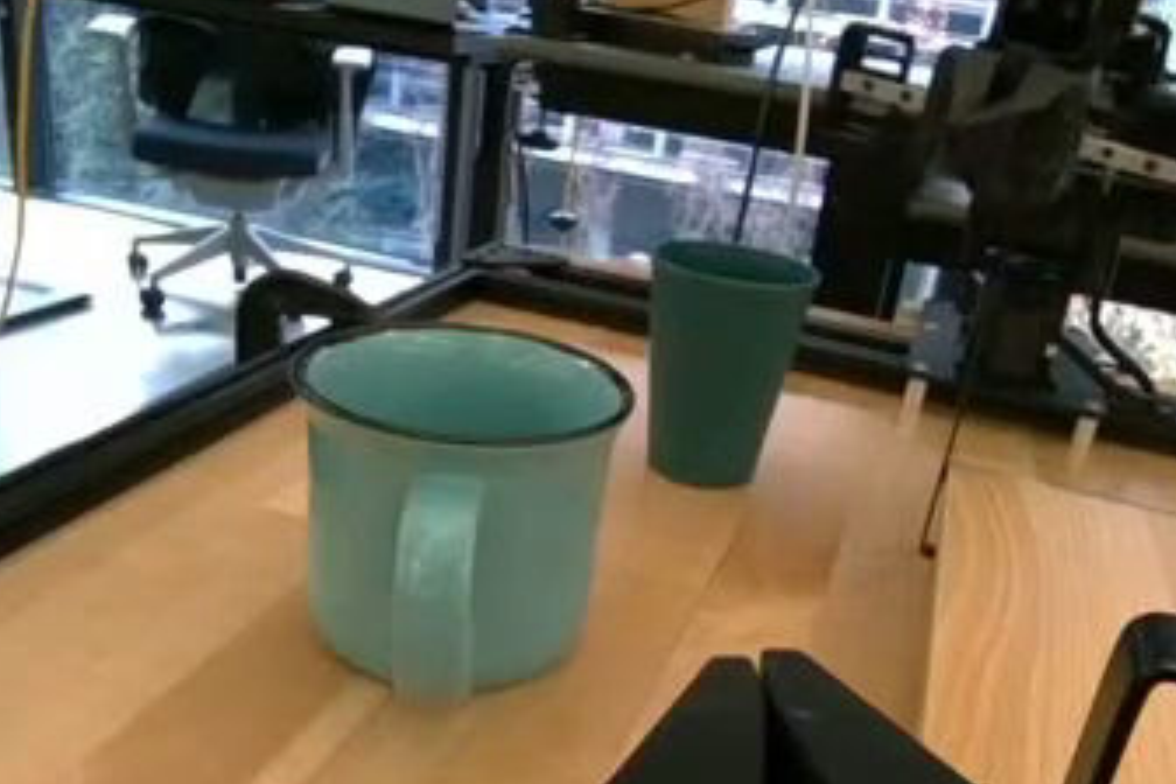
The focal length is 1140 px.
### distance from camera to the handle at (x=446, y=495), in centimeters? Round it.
33 cm

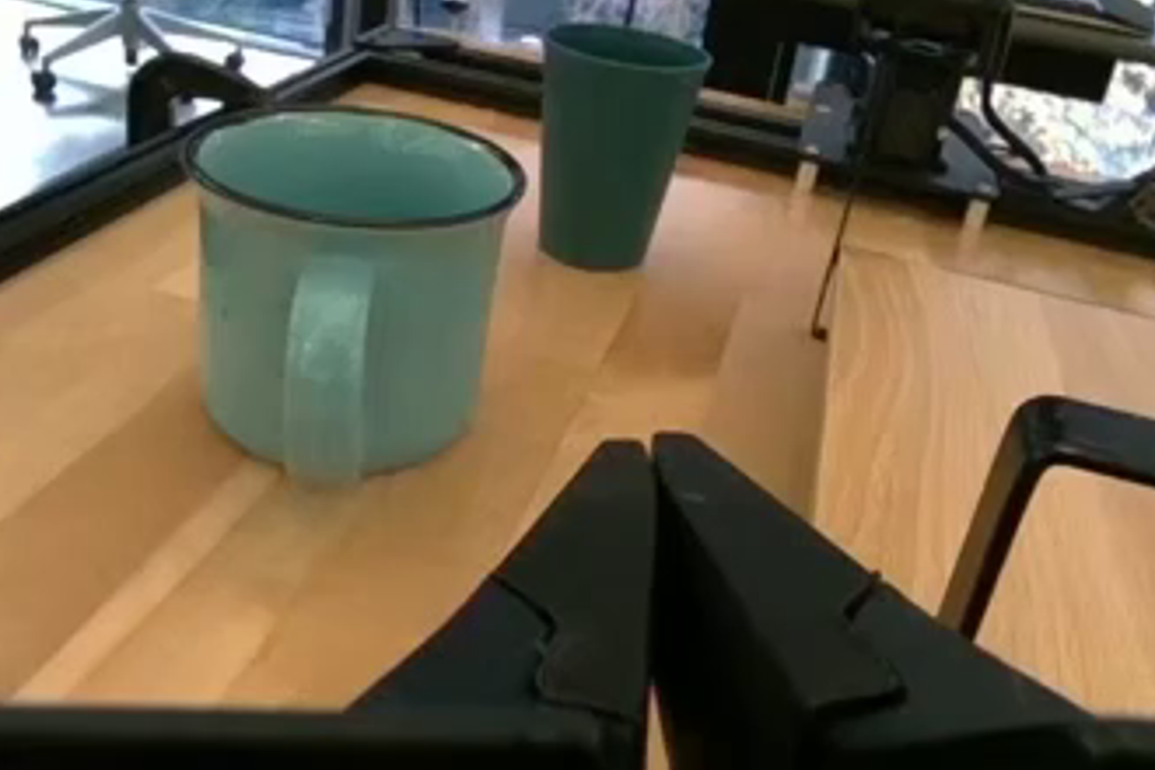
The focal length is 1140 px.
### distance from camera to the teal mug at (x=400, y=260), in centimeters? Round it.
34 cm

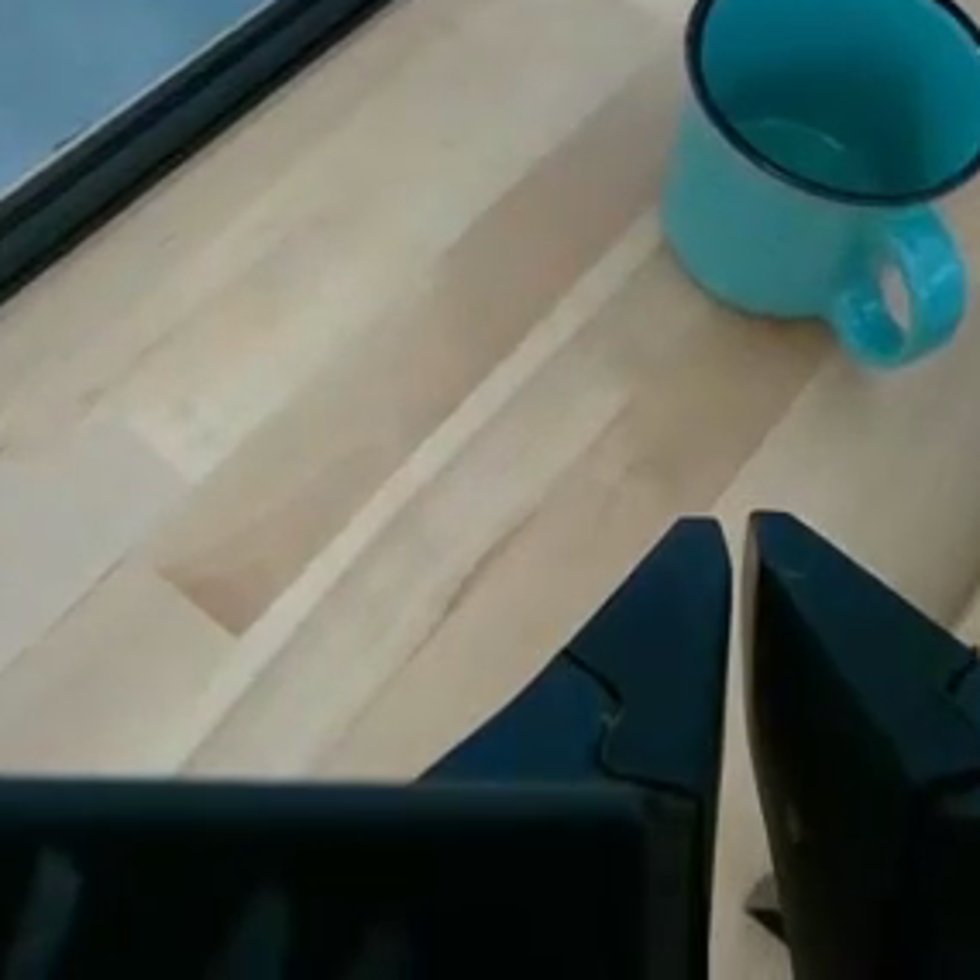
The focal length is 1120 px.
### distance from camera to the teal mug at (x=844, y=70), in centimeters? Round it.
44 cm

